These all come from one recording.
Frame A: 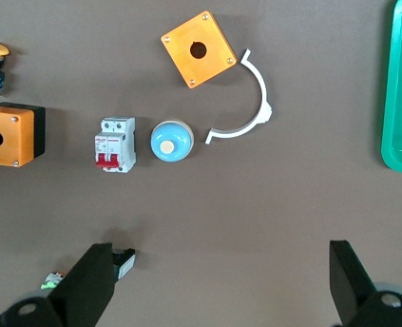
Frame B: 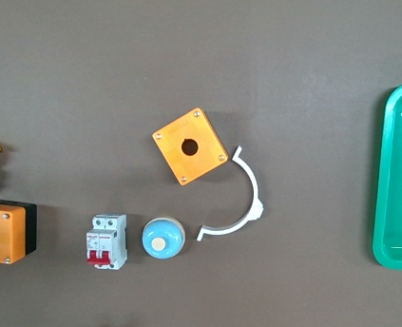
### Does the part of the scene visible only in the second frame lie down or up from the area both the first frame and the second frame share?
up

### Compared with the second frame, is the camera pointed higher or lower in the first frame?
lower

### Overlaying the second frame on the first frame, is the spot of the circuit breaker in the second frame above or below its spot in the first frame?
below

